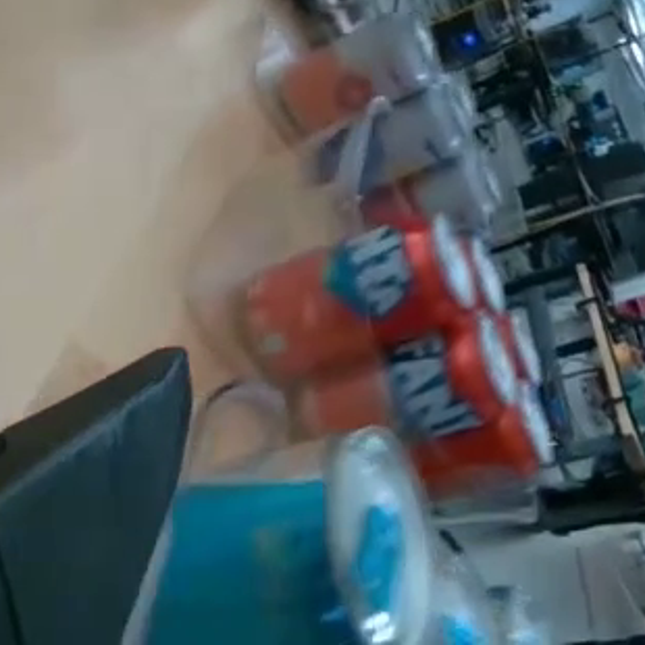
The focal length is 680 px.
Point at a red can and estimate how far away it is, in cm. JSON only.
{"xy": [363, 294], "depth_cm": 37.2}
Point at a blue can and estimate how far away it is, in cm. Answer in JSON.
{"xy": [298, 569], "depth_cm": 14.2}
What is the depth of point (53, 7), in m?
0.337
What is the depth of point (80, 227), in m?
0.301
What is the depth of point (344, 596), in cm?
13.8
